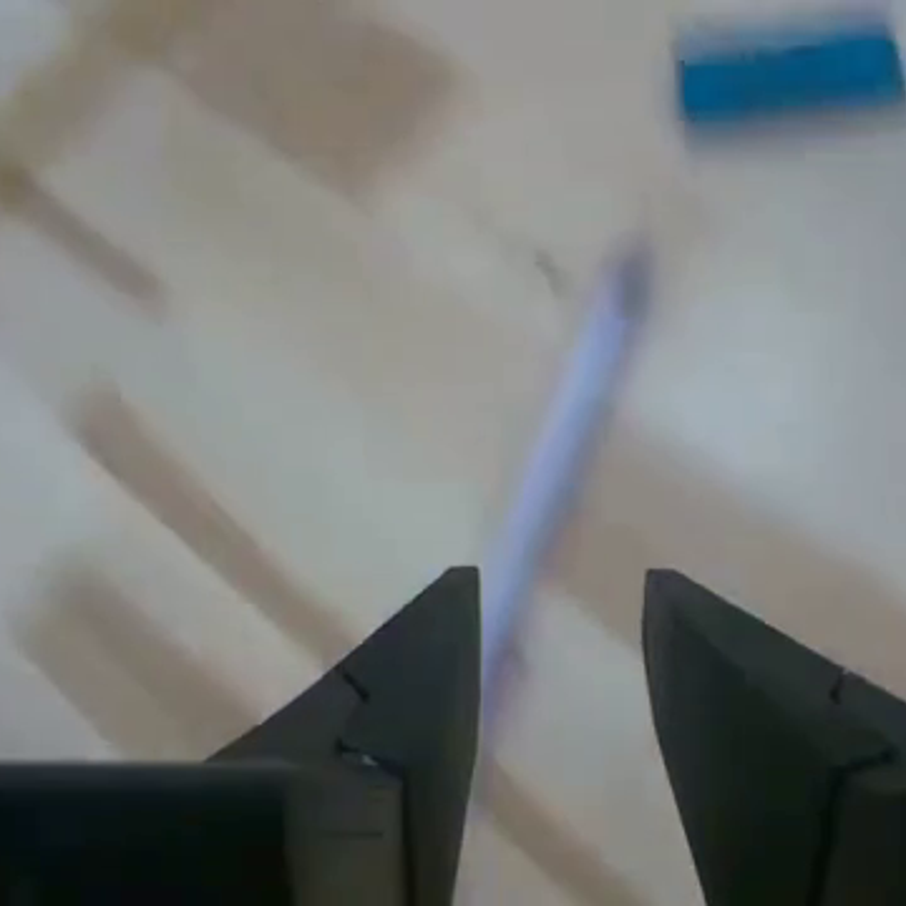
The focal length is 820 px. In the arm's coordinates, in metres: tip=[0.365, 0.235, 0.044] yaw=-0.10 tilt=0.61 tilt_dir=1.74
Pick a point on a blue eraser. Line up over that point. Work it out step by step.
Blue eraser: at (761, 74)
Spot straight below the gripper: (590, 613)
Offset right in the image ~ 0.042 m
Offset up in the image ~ 0.122 m
Image right, in the arm's axes = (cos(yaw), sin(yaw)) = (cos(-0.10), sin(-0.10)) = (0.995, -0.100)
Image up, in the arm's axes = (-sin(yaw), cos(yaw)) = (0.100, 0.995)
Move = offset right * image right + offset up * image up = 0.042 * (0.995, -0.100) + 0.122 * (0.100, 0.995) = (0.054, 0.117) m
Goal = tip + move = (0.365, 0.235) + (0.054, 0.117) = (0.419, 0.352) m
Distance to move = sqrt(0.054**2 + 0.117**2) = 0.129 m
Lined up before moving (within 0.02 m)? 0.129 >= 0.02, so no
